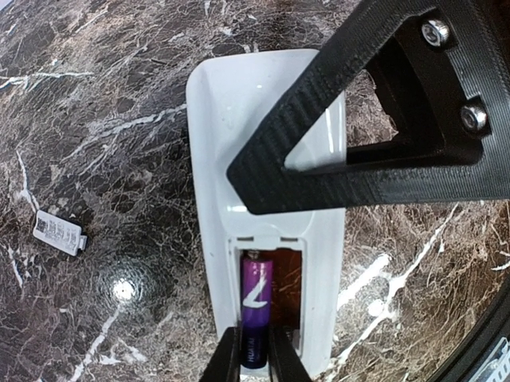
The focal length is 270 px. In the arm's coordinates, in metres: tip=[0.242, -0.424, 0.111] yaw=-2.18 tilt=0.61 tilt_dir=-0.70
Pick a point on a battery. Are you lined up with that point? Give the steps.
Battery: at (257, 270)
Where the gripper would land if it went straight down: (245, 292)
Gap right in the image ≈ 0.000 m
Gap up in the image ≈ 0.027 m
Image right, in the arm's axes = (cos(yaw), sin(yaw)) = (cos(-2.18), sin(-2.18)) = (-0.572, -0.820)
Image up, in the arm's axes = (-sin(yaw), cos(yaw)) = (0.820, -0.572)
Move = gap right × image right + gap up × image up = 0.000 × (-0.572, -0.820) + 0.027 × (0.820, -0.572) = (0.022, -0.015) m
Target = tip + move = (0.242, -0.424) + (0.022, -0.015) = (0.264, -0.439) m
Distance to move = √(0.022² + (-0.015)²) = 0.027 m
Lined up (within 0.02 m)? 0.027 ≥ 0.02, so no
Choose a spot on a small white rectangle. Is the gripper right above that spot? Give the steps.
Small white rectangle: at (60, 234)
Where the gripper would land if it went straight down: (245, 292)
Gap right in the image ≈ -0.148 m
Gap up in the image ≈ 0.038 m
Image right, in the arm's axes = (cos(yaw), sin(yaw)) = (cos(-2.18), sin(-2.18)) = (-0.572, -0.820)
Image up, in the arm's axes = (-sin(yaw), cos(yaw)) = (0.820, -0.572)
Move = gap right × image right + gap up × image up = -0.148 × (-0.572, -0.820) + 0.038 × (0.820, -0.572) = (0.116, 0.100) m
Target = tip + move = (0.242, -0.424) + (0.116, 0.100) = (0.358, -0.324) m
Distance to move = √(0.116² + 0.100²) = 0.153 m
Lined up (within 0.02 m)? 0.153 ≥ 0.02, so no
